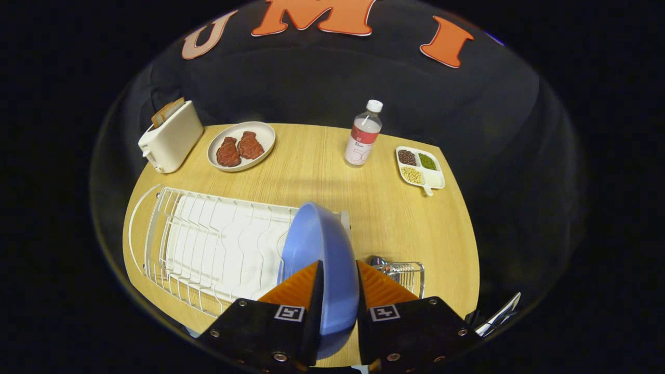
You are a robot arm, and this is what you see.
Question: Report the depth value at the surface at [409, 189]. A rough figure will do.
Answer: 16 inches

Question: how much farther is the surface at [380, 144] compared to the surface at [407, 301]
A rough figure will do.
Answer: 16 inches

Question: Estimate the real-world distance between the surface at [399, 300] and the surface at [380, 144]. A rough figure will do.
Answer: 19 inches

